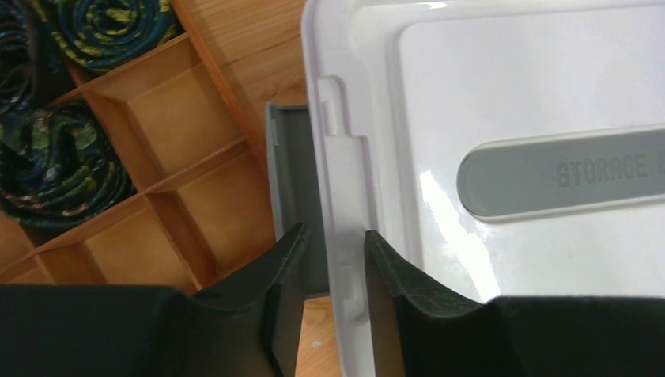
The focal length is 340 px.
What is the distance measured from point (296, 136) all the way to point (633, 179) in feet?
0.525

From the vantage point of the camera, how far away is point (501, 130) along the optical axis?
5.99 inches

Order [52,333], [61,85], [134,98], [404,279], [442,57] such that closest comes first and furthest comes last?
1. [52,333]
2. [404,279]
3. [442,57]
4. [61,85]
5. [134,98]

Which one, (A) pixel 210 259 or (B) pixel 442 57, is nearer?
(B) pixel 442 57

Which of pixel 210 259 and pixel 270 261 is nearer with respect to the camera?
pixel 270 261

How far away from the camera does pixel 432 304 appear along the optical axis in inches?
2.78

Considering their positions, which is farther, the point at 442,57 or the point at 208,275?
the point at 208,275

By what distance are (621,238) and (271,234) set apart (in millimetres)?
232

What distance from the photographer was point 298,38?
29.7 centimetres

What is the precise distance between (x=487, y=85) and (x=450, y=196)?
5.2 centimetres

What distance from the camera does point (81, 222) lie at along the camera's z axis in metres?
0.236

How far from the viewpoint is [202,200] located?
288mm

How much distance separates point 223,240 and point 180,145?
87 mm

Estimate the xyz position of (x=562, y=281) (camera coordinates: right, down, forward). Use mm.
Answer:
(105, 43, 153)

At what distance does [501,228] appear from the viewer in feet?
0.501

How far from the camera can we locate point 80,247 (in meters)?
0.275

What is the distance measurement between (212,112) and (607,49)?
0.263 meters

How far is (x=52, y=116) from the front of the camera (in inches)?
8.51

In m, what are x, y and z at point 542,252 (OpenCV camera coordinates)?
(0.096, 0.029, 0.153)

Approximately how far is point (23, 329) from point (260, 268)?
6.5 centimetres

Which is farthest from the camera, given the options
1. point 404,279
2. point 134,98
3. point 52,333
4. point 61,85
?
point 134,98

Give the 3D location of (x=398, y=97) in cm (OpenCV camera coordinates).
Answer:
(2.9, -4.0, 15.0)

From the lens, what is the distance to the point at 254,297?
0.238 ft
